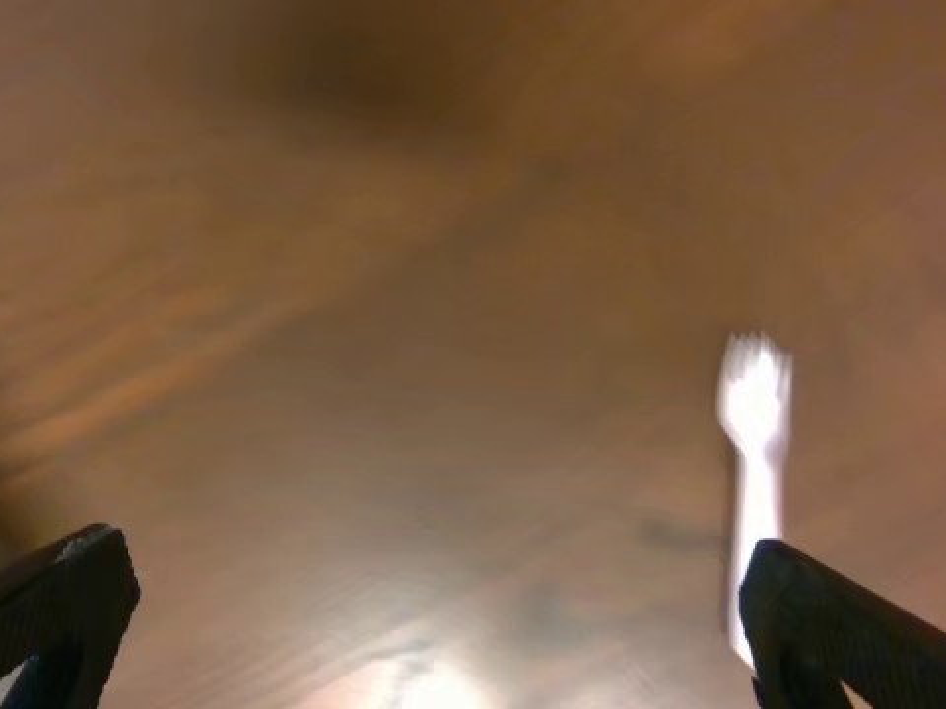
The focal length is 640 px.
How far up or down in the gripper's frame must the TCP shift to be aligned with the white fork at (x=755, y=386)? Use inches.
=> Down 3.0 inches.
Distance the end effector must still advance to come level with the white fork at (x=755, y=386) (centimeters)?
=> 20.9 centimeters.
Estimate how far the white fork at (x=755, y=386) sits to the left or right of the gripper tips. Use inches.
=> Right 6.3 inches.
